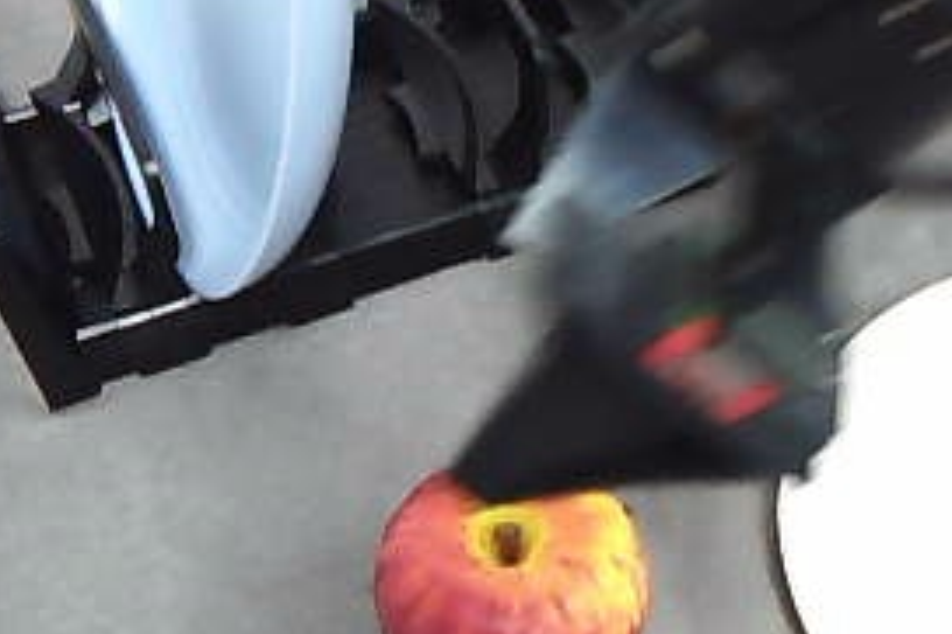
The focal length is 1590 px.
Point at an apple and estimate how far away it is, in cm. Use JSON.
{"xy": [512, 607], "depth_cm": 39.9}
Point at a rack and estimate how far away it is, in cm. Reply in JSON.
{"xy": [36, 253], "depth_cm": 48.8}
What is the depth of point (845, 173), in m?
0.29
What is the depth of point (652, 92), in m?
0.30
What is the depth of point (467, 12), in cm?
58.0
